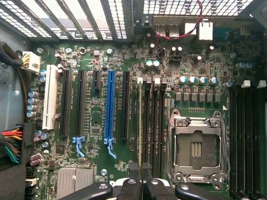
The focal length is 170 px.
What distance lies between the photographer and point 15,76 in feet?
0.724

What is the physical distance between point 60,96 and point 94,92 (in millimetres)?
48

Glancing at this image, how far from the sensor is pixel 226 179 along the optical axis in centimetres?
22.2

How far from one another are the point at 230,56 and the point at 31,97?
28.0 centimetres

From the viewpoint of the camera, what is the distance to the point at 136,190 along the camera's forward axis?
0.285ft

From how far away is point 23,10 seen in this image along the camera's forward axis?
17.3 cm

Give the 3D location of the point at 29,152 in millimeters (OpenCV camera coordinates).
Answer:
(-137, 69, 222)

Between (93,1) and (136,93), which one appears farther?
(136,93)

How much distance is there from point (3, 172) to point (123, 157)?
13.3cm

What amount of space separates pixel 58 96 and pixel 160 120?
145mm

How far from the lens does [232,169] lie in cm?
22.1

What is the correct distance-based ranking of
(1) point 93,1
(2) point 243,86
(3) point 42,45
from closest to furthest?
(1) point 93,1, (2) point 243,86, (3) point 42,45

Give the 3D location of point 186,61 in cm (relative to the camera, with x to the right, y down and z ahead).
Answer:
(7.4, -5.3, 23.8)

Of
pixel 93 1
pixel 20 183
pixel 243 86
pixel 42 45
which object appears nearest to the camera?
pixel 93 1

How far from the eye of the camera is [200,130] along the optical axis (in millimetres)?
222

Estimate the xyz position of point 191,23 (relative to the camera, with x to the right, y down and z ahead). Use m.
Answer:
(0.072, -0.094, 0.213)

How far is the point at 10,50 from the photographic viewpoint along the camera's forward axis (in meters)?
0.201

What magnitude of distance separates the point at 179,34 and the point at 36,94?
212 millimetres

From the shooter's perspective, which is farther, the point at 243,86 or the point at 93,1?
the point at 243,86

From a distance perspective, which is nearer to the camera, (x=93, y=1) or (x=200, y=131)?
(x=93, y=1)

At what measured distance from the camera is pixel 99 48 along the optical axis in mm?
243

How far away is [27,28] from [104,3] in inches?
4.62

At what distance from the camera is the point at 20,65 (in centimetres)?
19.9
